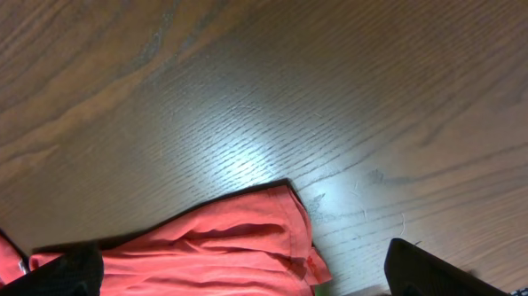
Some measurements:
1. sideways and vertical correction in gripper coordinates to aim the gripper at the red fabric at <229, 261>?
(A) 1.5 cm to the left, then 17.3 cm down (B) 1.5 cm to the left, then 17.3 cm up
A
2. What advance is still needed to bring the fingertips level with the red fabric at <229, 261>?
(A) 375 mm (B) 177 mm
B
